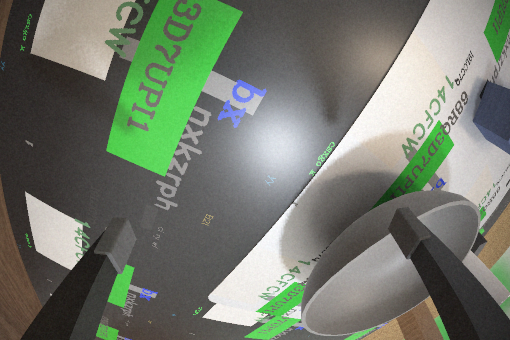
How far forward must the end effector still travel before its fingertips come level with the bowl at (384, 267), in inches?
2.2 in along the approach axis.

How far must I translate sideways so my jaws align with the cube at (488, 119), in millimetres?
Probably 188 mm to the right.

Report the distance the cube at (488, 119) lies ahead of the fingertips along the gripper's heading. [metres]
0.050 m.

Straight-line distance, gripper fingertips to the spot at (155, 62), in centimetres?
roughly 9.8 cm

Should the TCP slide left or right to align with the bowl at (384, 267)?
Right, no doubt.

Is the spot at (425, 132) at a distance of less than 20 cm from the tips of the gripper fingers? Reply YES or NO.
YES

